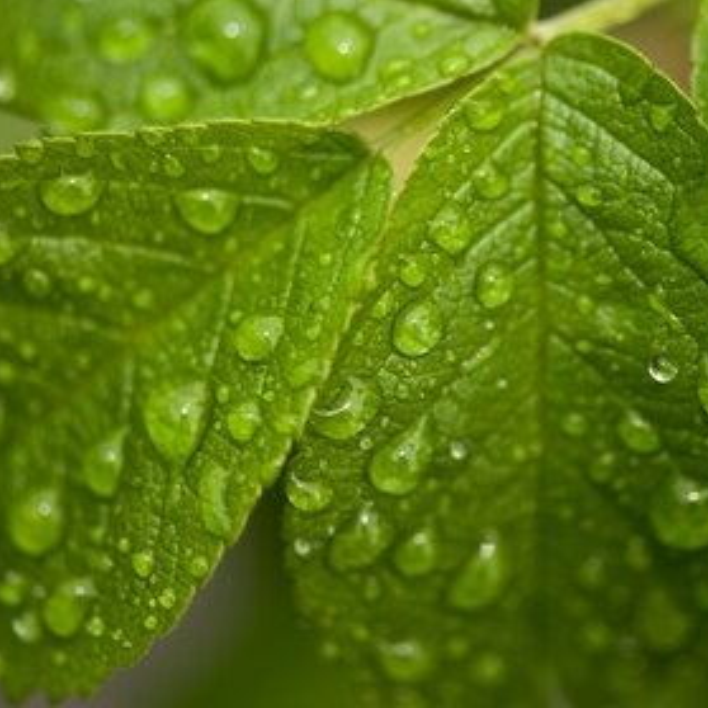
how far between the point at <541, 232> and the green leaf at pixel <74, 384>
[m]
0.022 m
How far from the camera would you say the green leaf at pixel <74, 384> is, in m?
0.122 m
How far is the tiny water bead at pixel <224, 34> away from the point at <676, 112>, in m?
0.023 m
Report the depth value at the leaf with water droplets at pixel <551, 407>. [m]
0.117 m
